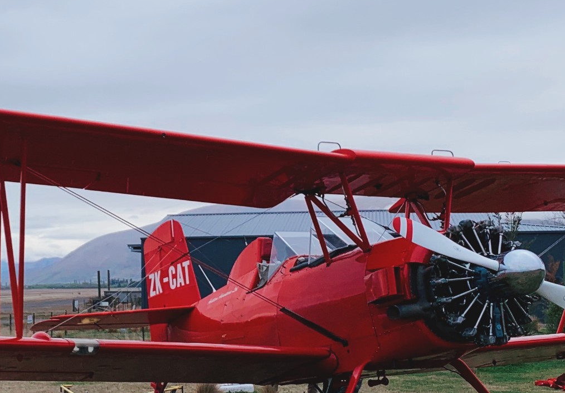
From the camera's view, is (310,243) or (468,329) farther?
(310,243)

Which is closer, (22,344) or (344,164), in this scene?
(22,344)

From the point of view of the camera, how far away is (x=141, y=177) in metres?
9.36

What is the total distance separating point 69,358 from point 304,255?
305 cm

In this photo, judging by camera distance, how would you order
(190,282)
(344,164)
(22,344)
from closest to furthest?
(22,344), (344,164), (190,282)

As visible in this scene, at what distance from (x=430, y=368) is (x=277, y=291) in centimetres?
192

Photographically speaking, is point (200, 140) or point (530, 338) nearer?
point (200, 140)

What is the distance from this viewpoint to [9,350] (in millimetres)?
7369

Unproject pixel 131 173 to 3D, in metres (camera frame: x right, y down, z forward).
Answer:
(-1.62, -0.24, 9.24)

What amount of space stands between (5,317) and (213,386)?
29.8 m

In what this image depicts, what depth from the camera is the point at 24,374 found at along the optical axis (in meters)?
8.31

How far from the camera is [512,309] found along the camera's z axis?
26.5ft

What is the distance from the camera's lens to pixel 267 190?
31.9ft

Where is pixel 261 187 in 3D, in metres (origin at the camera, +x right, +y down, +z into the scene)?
(-0.24, -0.09, 9.65)

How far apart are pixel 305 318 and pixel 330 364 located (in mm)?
567

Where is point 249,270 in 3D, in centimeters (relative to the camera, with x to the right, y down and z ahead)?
(-40, 92, 1067)

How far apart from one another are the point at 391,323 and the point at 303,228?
3502 centimetres

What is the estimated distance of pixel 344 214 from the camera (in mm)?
8996

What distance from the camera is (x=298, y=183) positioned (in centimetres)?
918

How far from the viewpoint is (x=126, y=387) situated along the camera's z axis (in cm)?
1680

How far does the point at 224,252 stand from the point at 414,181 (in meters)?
29.5

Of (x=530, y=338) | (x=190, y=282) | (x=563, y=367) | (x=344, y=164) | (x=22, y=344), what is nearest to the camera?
(x=22, y=344)

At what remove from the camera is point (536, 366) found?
67.1 feet
